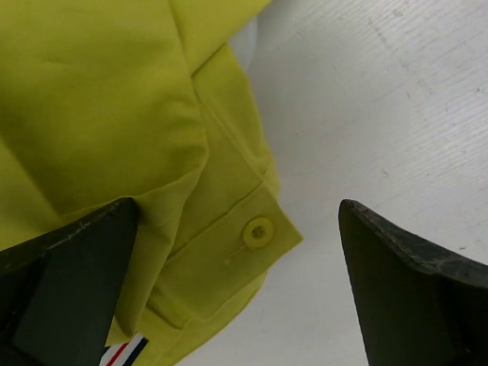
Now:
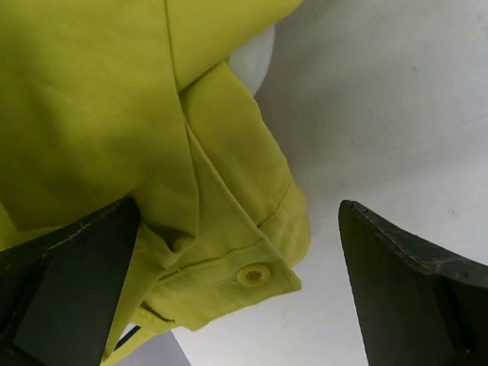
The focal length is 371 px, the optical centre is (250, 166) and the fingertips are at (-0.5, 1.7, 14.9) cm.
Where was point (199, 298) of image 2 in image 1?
[210, 274]
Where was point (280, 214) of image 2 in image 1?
[268, 175]
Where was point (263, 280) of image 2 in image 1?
[267, 238]
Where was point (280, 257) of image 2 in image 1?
[279, 206]
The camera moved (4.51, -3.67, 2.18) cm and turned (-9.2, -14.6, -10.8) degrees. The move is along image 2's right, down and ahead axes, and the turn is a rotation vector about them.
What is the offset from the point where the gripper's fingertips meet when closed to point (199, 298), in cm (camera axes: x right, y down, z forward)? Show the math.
Same point in image 1: (210, 274)
Lens distortion: small
With the camera's turn undone = (210, 274) rotated by (9.2, 14.6, 10.8) degrees = (291, 212)
Disparity in x = 291 - 199 = 92 px
Pixels from centre = 291 - 250 = 41 px
Depth = (focal length · move right - pixels from centre · move ahead) / disparity = (371 · 4.51 - 41 · 2.18) / 92 = (1673.21 - 89.38) / 92 = 1583.83 / 92 = 17.2 cm
Right of the camera = (x - centre x) · depth / focal length = (199 - 250) · 17.2 / 371 = -2.4 cm
Down from the camera = (y - centre y) · depth / focal length = (298 - 166) · 17.2 / 371 = 6.1 cm
Offset = (right, down, depth) - fingertips = (-2.4, 6.1, 17.2) - (-0.5, 1.7, 14.9) = (-1.9, 4.4, 2.3) cm
Would the fingertips close on that exact spot? no
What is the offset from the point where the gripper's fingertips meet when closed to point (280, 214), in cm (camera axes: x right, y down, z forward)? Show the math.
Same point in image 1: (268, 175)
Lens distortion: small
With the camera's turn undone = (268, 175) rotated by (9.2, 14.6, 10.8) degrees = (370, 127)
Disparity in x = 370 - 280 = 90 px
Pixels from centre = 370 - 250 = 120 px
Depth = (focal length · move right - pixels from centre · move ahead) / disparity = (371 · 4.51 - 120 · 2.18) / 90 = (1673.21 - 261.6) / 90 = 1411.61 / 90 = 15.7 cm
Right of the camera = (x - centre x) · depth / focal length = (280 - 250) · 15.7 / 371 = 1.3 cm
Down from the camera = (y - centre y) · depth / focal length = (214 - 166) · 15.7 / 371 = 2.0 cm
Offset = (right, down, depth) - fingertips = (1.3, 2.0, 15.7) - (-0.5, 1.7, 14.9) = (1.8, 0.3, 0.8) cm
Would the fingertips close on that exact spot? yes
